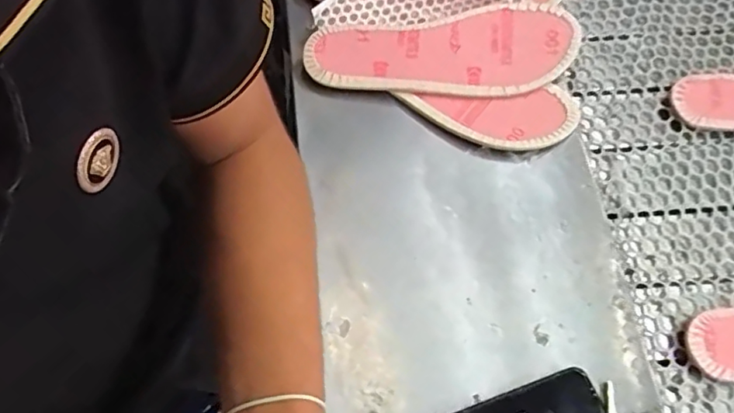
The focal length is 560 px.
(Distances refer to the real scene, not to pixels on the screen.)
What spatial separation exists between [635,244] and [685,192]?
73 mm

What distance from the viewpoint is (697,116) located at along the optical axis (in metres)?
0.570

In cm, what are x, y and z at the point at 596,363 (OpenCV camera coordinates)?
(17.0, 11.9, 43.1)

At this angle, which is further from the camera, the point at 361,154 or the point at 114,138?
the point at 361,154

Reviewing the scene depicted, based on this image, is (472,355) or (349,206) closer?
(472,355)

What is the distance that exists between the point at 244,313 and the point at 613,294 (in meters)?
0.306

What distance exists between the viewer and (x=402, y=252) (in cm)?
46.8

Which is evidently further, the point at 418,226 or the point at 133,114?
the point at 418,226

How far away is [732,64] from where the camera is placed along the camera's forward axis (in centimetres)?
61.3

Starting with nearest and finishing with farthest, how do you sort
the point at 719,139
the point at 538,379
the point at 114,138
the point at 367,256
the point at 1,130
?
the point at 1,130, the point at 114,138, the point at 538,379, the point at 367,256, the point at 719,139

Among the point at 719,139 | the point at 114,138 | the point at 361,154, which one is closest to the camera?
the point at 114,138

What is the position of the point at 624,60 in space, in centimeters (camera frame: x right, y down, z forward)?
(25.4, -14.2, 60.7)

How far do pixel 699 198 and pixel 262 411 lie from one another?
1.485 ft

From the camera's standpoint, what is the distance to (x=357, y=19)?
1.807ft

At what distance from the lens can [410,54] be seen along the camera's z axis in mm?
531

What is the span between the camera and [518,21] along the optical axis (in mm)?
551

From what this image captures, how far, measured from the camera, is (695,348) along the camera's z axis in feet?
1.518

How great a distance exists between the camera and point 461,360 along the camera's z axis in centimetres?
42.7

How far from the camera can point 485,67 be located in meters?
0.536

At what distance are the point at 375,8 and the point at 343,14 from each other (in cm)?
3.1

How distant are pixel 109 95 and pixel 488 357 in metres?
0.325

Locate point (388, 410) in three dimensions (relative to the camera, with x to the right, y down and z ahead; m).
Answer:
(0.015, 0.150, 0.407)

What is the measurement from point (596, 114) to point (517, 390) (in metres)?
0.295
